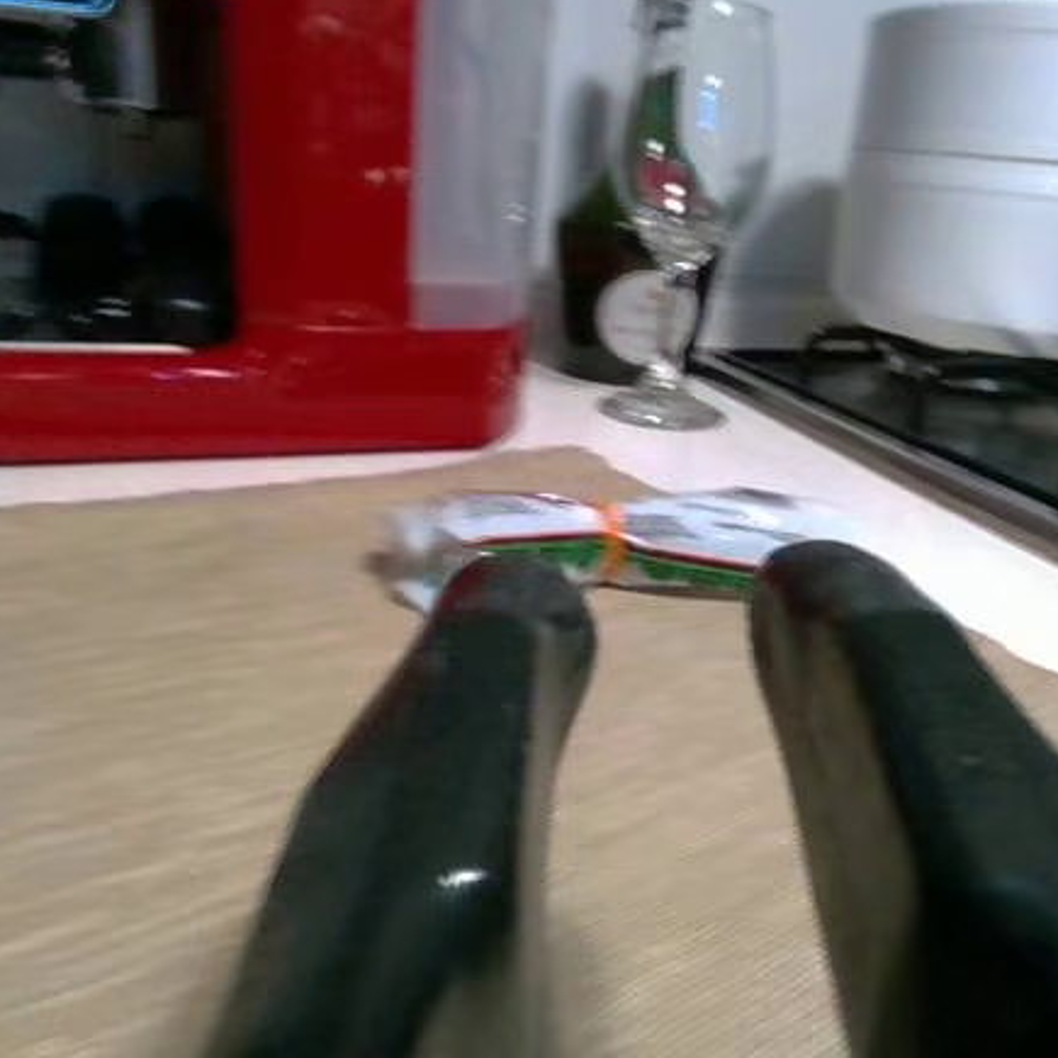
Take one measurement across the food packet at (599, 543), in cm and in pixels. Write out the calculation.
Physical span ≈ 14.0 cm
Edges: (384, 555), (848, 530)
Span in pixels = sqrt((848 - 384)^2 + (555 - 530)^2) = 465 px
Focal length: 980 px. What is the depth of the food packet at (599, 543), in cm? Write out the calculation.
Depth = focal length * physical span / span in pixels = 980 * 14.0 / 465 = 29.5 cm
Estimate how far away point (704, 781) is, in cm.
21.0
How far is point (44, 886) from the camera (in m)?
0.163
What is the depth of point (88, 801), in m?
0.184
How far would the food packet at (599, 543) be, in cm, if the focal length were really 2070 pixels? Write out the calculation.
Depth = focal length * physical span / span in pixels = 2070 * 14.0 / 465 = 62.3 cm
